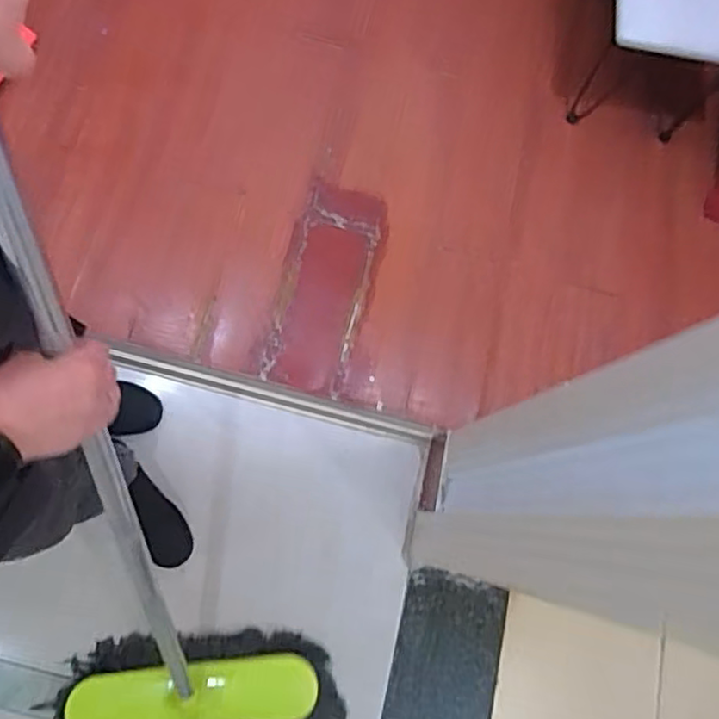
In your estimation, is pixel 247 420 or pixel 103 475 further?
pixel 247 420

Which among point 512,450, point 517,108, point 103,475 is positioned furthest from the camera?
point 517,108

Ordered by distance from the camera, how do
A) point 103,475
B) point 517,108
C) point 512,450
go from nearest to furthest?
point 103,475, point 512,450, point 517,108

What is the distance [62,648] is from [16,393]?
0.822 metres

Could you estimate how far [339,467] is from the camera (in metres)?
1.207

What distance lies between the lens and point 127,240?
4.801 feet

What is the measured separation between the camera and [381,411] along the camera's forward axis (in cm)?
124.6

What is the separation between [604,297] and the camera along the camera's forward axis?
1.338 metres

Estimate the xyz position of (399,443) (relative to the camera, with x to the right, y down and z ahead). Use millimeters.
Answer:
(71, 149, 1223)

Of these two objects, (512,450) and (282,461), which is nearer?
(512,450)

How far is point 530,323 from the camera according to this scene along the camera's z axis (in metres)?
1.314

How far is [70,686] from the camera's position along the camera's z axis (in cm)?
105.5

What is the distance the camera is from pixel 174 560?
1.109 meters

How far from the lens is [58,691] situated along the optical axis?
41.61 inches

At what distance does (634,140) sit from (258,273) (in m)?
0.872

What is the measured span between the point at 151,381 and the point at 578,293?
853 mm

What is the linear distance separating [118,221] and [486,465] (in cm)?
97.3

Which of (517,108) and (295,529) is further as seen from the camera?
(517,108)

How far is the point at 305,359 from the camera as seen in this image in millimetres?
1255

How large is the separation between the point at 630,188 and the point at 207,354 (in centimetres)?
94.8

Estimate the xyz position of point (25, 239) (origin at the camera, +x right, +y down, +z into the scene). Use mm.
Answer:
(-215, -77, 408)

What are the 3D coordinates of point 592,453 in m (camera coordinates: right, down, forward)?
(0.330, 0.130, 0.965)

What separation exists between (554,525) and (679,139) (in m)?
0.928
